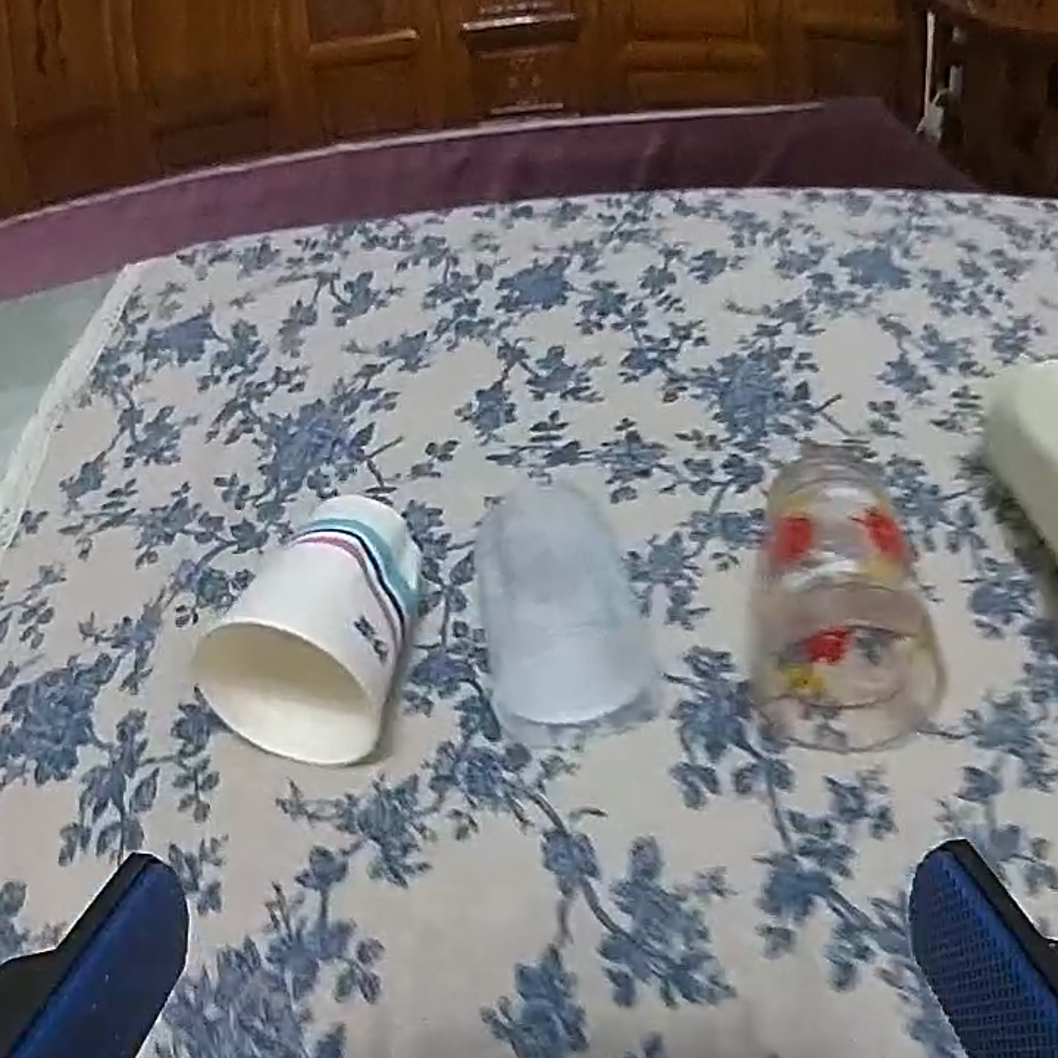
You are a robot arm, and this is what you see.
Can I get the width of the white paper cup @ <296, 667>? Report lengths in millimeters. 60
